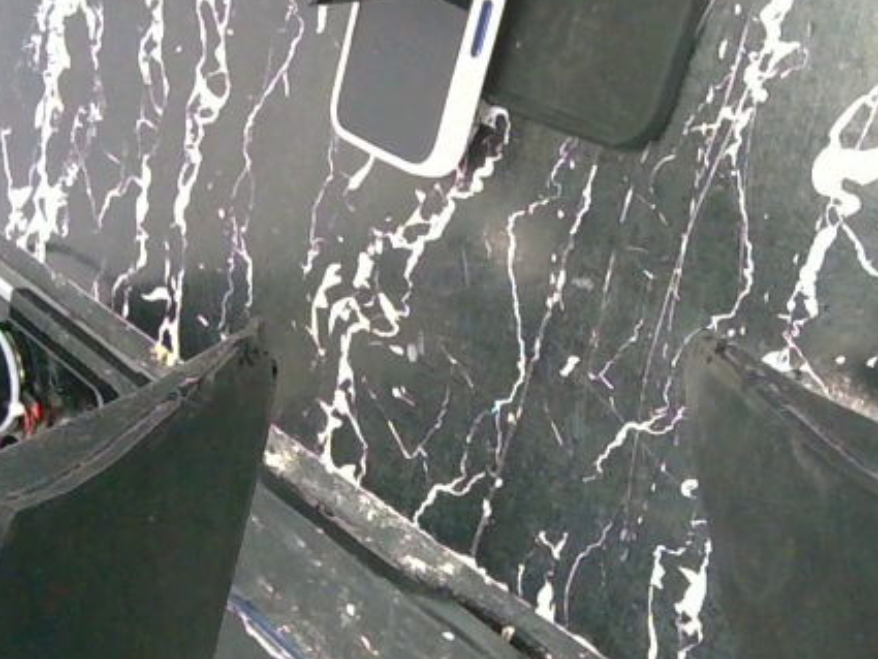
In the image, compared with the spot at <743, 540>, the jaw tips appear higher.
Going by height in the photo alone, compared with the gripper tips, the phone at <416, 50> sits higher.
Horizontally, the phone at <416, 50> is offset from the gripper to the left.
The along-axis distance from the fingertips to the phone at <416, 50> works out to 0.168 m.
